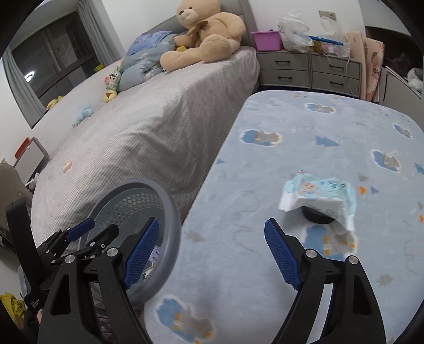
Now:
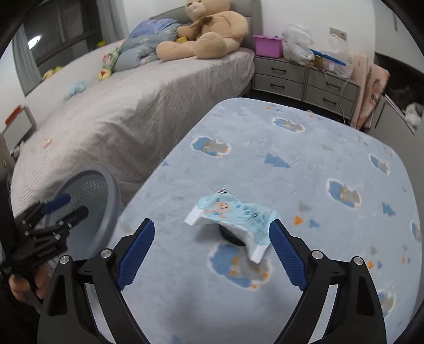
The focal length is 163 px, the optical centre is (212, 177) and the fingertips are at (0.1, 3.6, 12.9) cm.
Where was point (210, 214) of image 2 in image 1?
[305, 194]
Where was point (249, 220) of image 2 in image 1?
[339, 192]
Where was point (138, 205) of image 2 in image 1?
[202, 210]
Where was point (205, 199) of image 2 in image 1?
[290, 183]
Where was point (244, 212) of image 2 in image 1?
[331, 186]
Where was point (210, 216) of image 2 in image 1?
[306, 195]
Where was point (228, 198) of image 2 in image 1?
[309, 177]
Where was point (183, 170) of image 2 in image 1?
[243, 164]
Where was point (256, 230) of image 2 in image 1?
[346, 199]
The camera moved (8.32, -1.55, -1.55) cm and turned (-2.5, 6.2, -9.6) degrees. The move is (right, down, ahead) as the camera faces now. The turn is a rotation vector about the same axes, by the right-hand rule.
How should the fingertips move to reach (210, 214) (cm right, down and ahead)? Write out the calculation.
Match in image 1: (305, 194)
Lens distortion: too large to triangulate
Estimated depth: about 18.7 cm
Right of the camera: about -0.3 cm
Down from the camera: about 4.4 cm
Offset = (right, down, depth) - fingertips = (-0.3, 4.4, 18.7) - (0.1, 3.6, 12.9) = (-0.4, 0.8, 5.8) cm
Between the fingers? no
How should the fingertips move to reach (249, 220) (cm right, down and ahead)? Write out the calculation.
Match in image 1: (339, 192)
Lens distortion: too large to triangulate
Estimated depth: about 17.4 cm
Right of the camera: about 4.1 cm
Down from the camera: about 4.9 cm
Offset = (right, down, depth) - fingertips = (4.1, 4.9, 17.4) - (0.1, 3.6, 12.9) = (4.0, 1.3, 4.5) cm
Between the fingers? no
